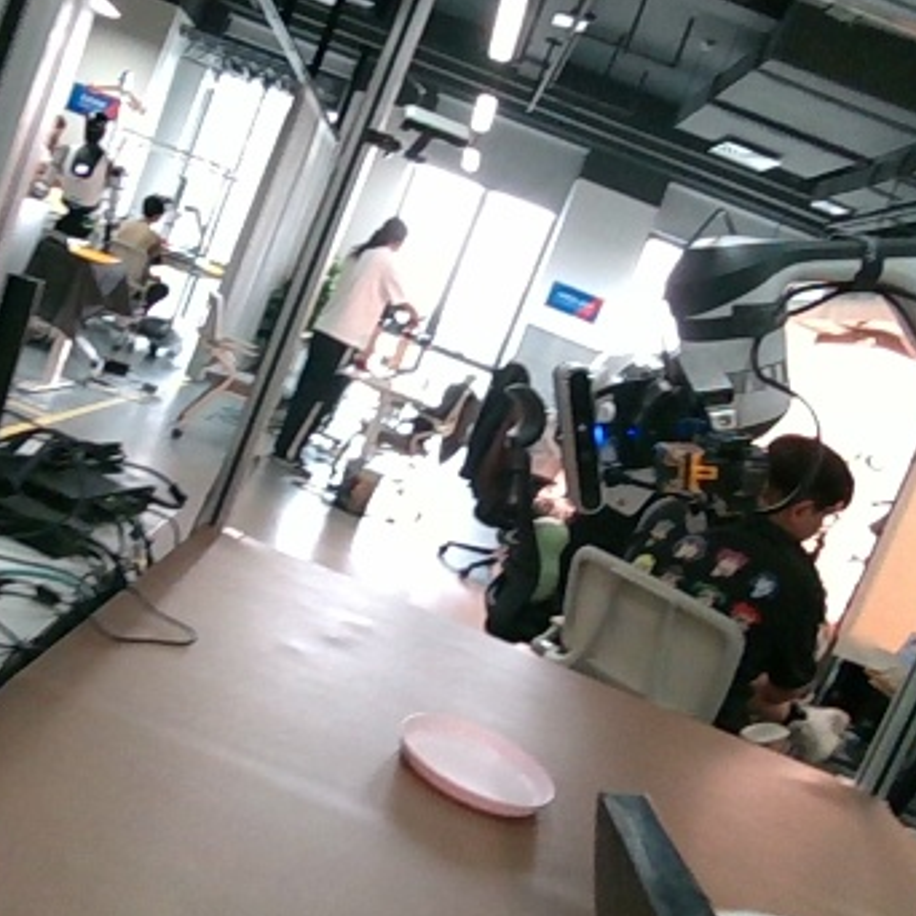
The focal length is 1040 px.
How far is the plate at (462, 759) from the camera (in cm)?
113.0
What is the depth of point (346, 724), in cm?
116.6
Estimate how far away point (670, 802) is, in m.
1.32
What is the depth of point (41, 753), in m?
0.86
